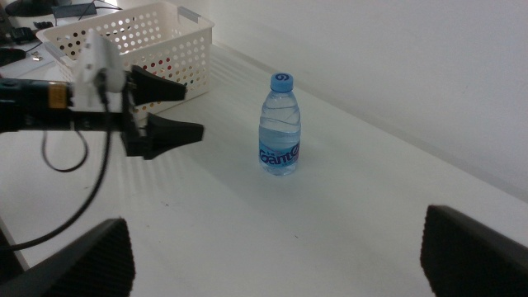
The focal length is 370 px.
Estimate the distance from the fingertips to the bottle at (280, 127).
Approx. 42.8 centimetres.
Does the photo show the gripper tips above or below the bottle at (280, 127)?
Below.
